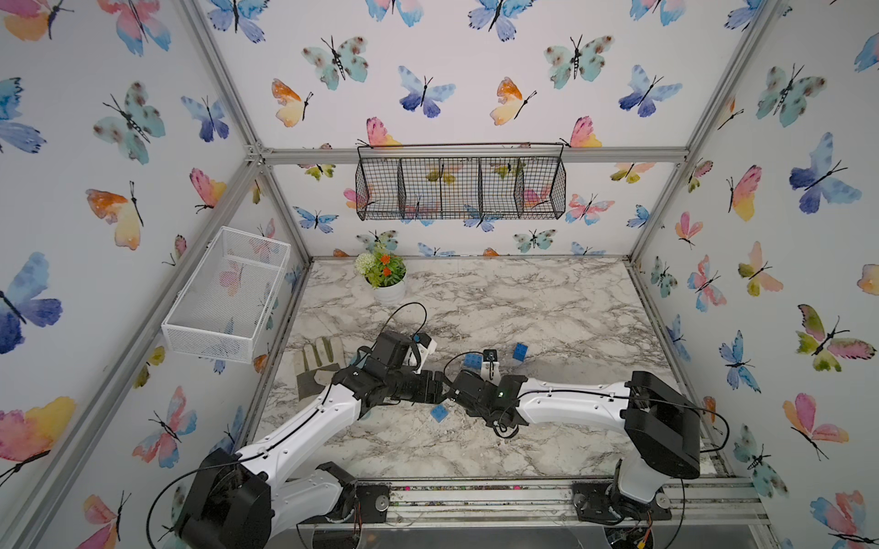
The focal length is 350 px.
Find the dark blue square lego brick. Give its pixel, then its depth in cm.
(521, 351), 95.6 cm
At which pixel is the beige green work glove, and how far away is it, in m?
(321, 360), 0.968 m
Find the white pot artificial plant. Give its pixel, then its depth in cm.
(386, 275), 99.0 cm
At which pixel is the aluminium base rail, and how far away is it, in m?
(722, 503), 0.763 m
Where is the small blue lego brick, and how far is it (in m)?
(440, 411), 0.871 m
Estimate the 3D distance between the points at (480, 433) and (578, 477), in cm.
24.6
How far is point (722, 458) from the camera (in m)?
0.860
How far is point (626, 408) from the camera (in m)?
0.463
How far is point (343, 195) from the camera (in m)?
1.069
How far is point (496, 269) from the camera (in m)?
1.205
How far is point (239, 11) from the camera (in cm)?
72.6
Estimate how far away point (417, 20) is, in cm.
74.1
